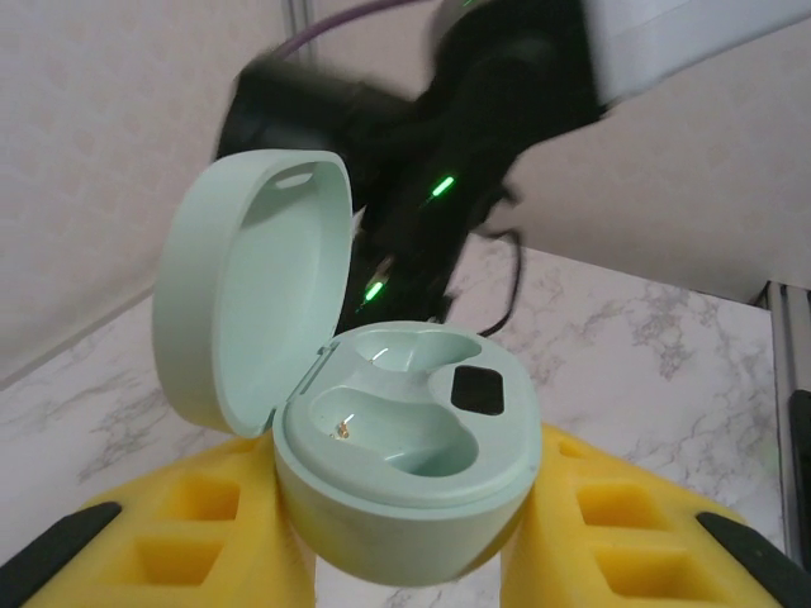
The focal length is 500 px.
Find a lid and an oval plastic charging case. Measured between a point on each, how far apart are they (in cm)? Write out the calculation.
Lid: at (255, 259), depth ≈ 8.2 cm
Oval plastic charging case: at (403, 423), depth ≈ 7.5 cm
Difference across the image ≈ 3.5 cm
Depth difference = 8.2 − 7.5 = 0.7 cm
Distance = √(difference across the image² + depth difference²) = √(3.5² + 0.7²) = 3.6 cm
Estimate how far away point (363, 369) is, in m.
0.087
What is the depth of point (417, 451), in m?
0.071
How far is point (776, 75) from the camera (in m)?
0.531
